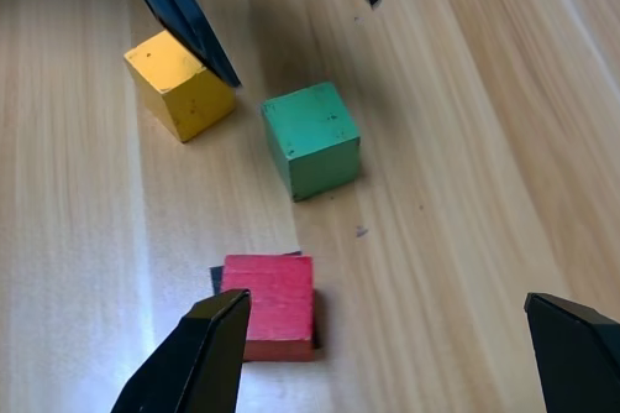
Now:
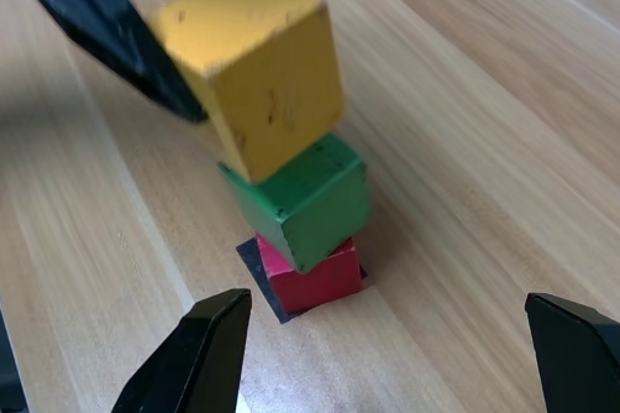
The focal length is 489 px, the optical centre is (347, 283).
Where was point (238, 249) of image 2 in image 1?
[211, 270]
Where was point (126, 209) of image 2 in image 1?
[122, 185]
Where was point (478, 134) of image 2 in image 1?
[481, 240]
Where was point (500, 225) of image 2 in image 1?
[462, 344]
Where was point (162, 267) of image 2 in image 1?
[134, 261]
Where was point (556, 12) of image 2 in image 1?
[610, 139]
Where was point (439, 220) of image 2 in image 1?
[408, 316]
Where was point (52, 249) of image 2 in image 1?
[38, 199]
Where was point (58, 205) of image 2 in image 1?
[59, 154]
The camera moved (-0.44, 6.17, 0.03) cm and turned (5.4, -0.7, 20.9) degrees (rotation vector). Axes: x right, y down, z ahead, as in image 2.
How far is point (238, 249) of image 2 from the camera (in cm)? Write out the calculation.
Match in image 1: (211, 270)
Lens distortion: small
Corrected for the turn = (211, 270) rotated by (-5.4, 0.7, -20.9) degrees = (229, 364)
Shift in y = 364 - 249 = 115 px
Pixels from centre = 364 - 283 = 81 px
Depth = (focal length * move down - pixels from centre * move ahead) / shift = (489 * 6.17 - 81 * 0.03) / 115 = (3017.13 - 2.43) / 115 = 3014.7 / 115 = 26.2 cm
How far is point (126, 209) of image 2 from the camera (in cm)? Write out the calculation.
Match in image 1: (122, 185)
Lens distortion: small
Corrected for the turn = (122, 185) rotated by (-5.4, 0.7, -20.9) degrees = (119, 316)
Shift in y = 316 - 209 = 107 px
Pixels from centre = 316 - 283 = 33 px
Depth = (focal length * move down - pixels from centre * move ahead) / shift = (489 * 6.17 - 33 * 0.03) / 107 = (3017.13 - 0.99) / 107 = 3016.14 / 107 = 28.2 cm
